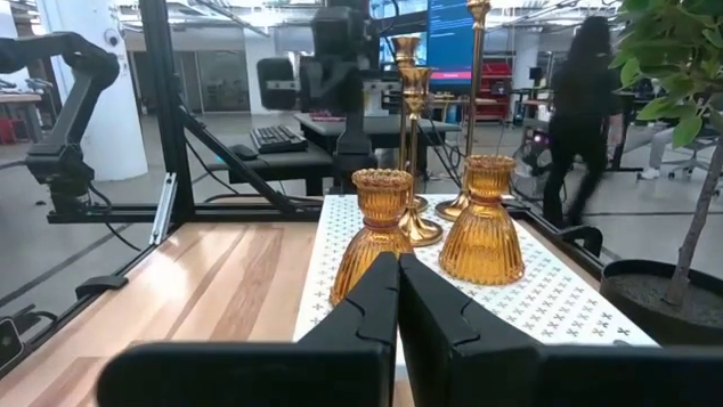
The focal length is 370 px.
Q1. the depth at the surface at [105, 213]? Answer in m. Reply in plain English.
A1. Measured from the camera, the surface at [105, 213] is 0.784 m away.

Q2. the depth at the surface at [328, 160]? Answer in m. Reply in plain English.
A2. Measured from the camera, the surface at [328, 160] is 1.106 m away.

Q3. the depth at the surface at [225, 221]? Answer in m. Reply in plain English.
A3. Measured from the camera, the surface at [225, 221] is 0.788 m away.

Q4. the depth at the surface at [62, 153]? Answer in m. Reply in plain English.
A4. Measured from the camera, the surface at [62, 153] is 0.725 m away.

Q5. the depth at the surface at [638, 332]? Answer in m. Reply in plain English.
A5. Measured from the camera, the surface at [638, 332] is 0.226 m away.

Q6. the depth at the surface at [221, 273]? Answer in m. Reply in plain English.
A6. Measured from the camera, the surface at [221, 273] is 0.577 m away.

